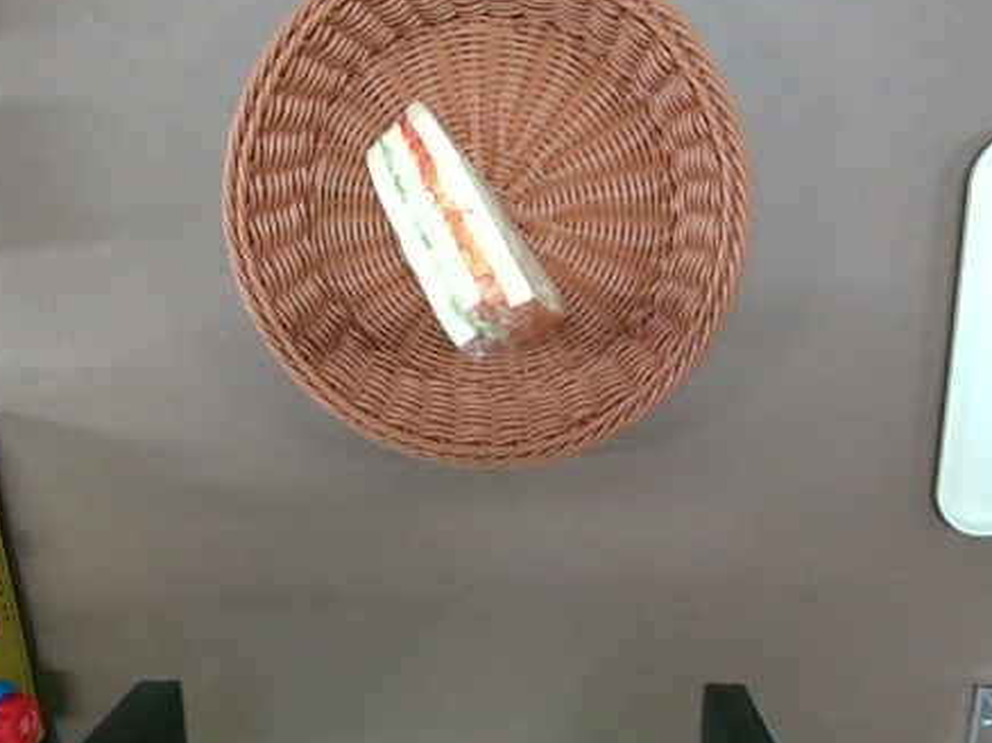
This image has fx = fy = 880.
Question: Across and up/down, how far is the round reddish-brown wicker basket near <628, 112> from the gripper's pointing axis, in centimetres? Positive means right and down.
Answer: 7.9, -16.7

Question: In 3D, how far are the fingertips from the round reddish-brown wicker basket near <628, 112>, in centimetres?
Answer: 41.8

